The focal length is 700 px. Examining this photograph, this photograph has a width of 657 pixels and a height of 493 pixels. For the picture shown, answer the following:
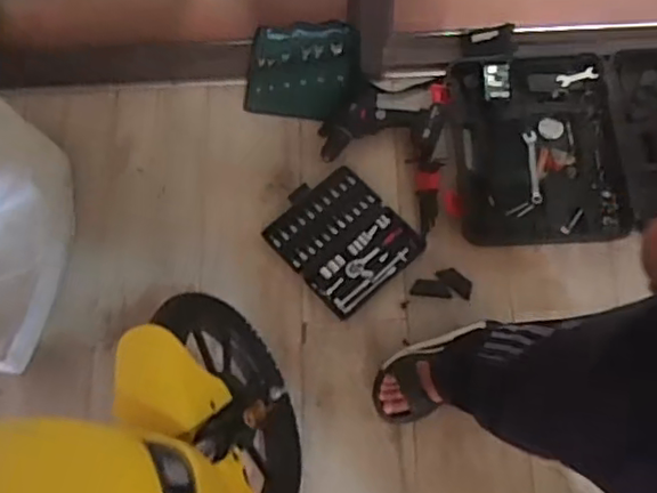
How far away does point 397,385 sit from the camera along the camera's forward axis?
1.233 m

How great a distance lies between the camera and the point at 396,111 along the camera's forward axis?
146.4cm

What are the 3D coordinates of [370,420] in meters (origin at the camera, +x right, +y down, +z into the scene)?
(0.076, 0.316, 1.274)

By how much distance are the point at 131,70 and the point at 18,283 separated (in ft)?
1.628

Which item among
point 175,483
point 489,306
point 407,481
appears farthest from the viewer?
point 489,306

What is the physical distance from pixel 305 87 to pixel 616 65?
26.31 inches

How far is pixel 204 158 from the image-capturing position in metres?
1.451

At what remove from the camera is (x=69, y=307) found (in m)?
1.299

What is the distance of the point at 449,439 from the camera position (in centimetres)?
125.1

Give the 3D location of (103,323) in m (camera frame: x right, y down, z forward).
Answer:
(-0.422, 0.144, 1.318)

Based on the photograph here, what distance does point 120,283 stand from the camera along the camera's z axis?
132.7 centimetres

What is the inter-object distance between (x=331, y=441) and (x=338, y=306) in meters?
0.247

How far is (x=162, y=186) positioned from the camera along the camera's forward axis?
1.416m

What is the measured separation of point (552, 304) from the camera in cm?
135.1

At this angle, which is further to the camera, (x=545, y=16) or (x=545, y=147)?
(x=545, y=16)

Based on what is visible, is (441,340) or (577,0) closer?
(441,340)

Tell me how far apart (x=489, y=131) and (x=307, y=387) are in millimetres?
634

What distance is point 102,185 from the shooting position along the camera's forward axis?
1384 mm

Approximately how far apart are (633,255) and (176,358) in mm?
893

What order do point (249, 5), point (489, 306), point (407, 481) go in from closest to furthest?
point (407, 481) < point (489, 306) < point (249, 5)

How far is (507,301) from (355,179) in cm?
38.6

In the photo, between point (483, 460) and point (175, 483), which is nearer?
point (175, 483)

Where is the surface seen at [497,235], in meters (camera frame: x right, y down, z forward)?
(0.333, -0.021, 1.374)
